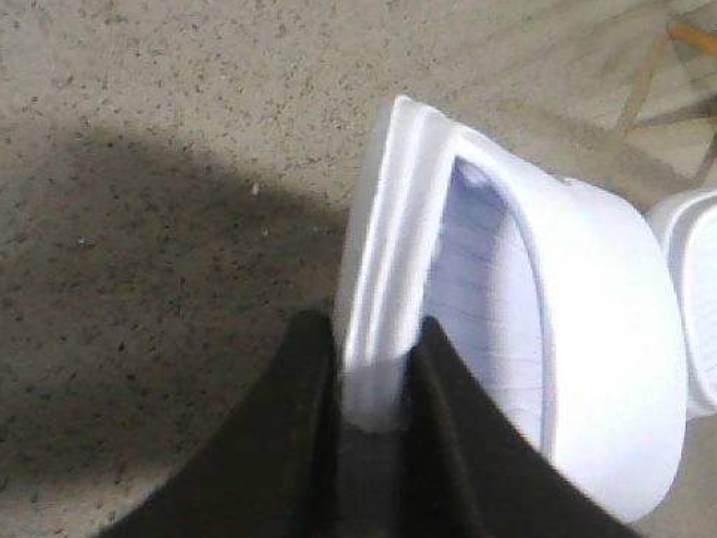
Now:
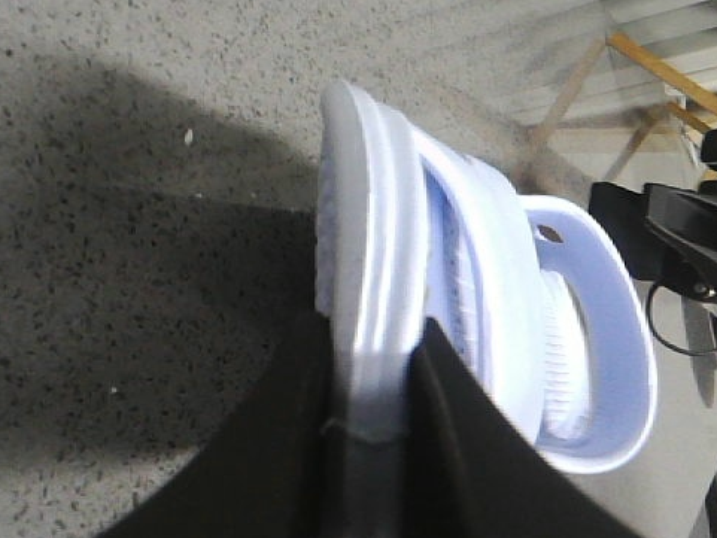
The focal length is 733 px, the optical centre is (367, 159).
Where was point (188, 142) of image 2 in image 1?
[255, 192]
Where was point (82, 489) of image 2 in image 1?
hidden
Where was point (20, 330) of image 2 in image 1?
[142, 351]
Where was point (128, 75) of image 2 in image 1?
[201, 146]
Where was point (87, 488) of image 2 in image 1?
hidden
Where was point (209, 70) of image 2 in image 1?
[266, 132]
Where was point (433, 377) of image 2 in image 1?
on the gripper
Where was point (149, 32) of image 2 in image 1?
[214, 109]
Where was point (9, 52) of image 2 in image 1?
[111, 145]
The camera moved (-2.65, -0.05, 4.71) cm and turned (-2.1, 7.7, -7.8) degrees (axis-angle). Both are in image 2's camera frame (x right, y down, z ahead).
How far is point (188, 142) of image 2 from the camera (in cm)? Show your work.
Same point in image 1: (255, 192)
Lens distortion: small
Without the rotation = (255, 192) rotated by (2.1, -7.7, 7.8) degrees = (150, 143)
Disparity in x = 150 − 188 = -38 px
Pixels from centre = 150 − 367 = -217 px
Depth = (focal length × move right − pixels from centre × move ahead) ÷ disparity = (733 × (-2.65) − (-217) × 4.71) ÷ (-38) = (-1942.45 − (-1022.07)) ÷ (-38) = -920.38 ÷ (-38) = 24.2 cm
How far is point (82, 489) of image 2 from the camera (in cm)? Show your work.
Same point in image 1: hidden, so can't triangulate
Depth ≈ 18.3 cm
